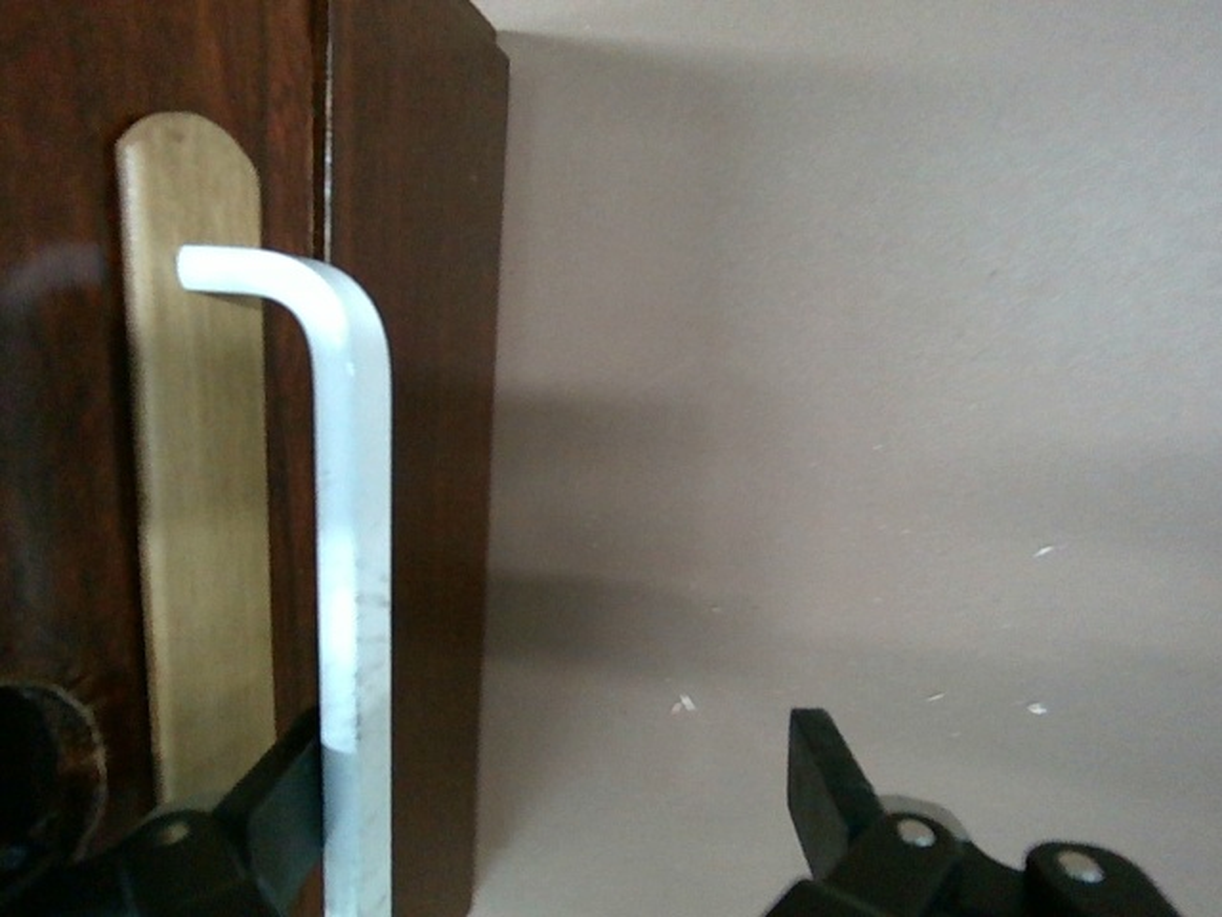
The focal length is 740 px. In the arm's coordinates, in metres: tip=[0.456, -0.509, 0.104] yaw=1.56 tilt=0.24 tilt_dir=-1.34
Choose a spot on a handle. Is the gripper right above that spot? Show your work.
Handle: at (346, 335)
Spot straight below the gripper: (660, 590)
Error right in the image ≈ -0.021 m
Error up in the image ≈ 0.090 m
Image right, in the arm's axes = (cos(yaw), sin(yaw)) = (cos(1.56), sin(1.56)) = (0.011, 1.000)
Image up, in the arm's axes = (-sin(yaw), cos(yaw)) = (-1.000, 0.011)
Move = error right * image right + error up * image up = -0.021 * (0.011, 1.000) + 0.090 * (-1.000, 0.011) = (-0.090, -0.020) m
Target = tip + move = (0.456, -0.509) + (-0.090, -0.020) = (0.366, -0.529) m
Length of the move = sqrt((-0.090)^2 + (-0.020)^2) = 0.092 m
Lined up (within 0.02 m)? 0.092 >= 0.02, so no
